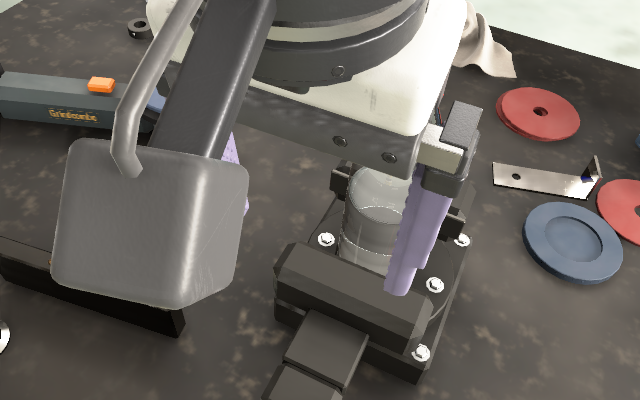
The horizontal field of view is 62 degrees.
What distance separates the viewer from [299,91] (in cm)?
14.1

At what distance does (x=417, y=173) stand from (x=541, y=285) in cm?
48.8

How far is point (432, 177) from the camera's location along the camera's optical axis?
0.535 ft

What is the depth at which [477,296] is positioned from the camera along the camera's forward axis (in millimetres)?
582

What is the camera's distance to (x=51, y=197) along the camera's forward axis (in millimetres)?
632

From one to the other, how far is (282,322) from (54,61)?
21.93 inches

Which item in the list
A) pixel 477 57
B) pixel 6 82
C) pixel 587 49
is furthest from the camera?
pixel 587 49

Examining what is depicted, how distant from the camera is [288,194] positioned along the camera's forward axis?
65.9cm

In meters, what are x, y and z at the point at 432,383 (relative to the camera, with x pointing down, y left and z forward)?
(0.179, -0.109, 0.515)

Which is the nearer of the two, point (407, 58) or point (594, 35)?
point (407, 58)

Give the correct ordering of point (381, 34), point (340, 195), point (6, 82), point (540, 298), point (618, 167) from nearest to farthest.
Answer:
point (381, 34) → point (340, 195) → point (540, 298) → point (6, 82) → point (618, 167)

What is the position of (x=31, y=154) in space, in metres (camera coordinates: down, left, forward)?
(-0.058, 0.368, 0.675)

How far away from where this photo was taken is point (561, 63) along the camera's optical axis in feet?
2.892

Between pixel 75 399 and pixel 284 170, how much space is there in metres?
0.347

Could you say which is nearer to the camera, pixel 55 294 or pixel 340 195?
pixel 340 195

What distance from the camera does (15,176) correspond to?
65.0 centimetres

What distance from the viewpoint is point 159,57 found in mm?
75

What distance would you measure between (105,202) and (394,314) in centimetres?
31.4

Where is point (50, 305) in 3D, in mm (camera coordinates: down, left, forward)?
(108, 276, 543)

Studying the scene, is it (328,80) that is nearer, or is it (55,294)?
(328,80)

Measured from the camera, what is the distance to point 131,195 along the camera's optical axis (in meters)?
0.079

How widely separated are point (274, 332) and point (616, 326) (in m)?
0.366

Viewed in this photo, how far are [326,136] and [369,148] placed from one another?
1.3 centimetres
